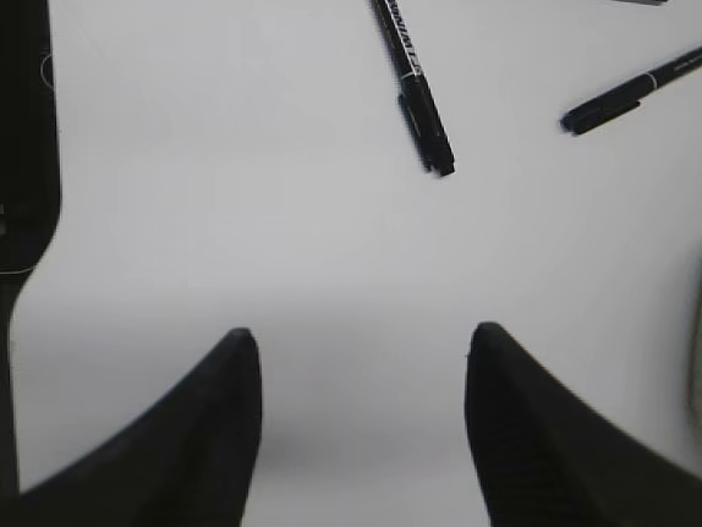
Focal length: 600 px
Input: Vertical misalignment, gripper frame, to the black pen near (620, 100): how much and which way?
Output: Up: 1.7 cm.
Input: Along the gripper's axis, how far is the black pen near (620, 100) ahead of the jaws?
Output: 19.6 cm.
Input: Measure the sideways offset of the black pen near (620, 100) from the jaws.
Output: Right: 12.7 cm.
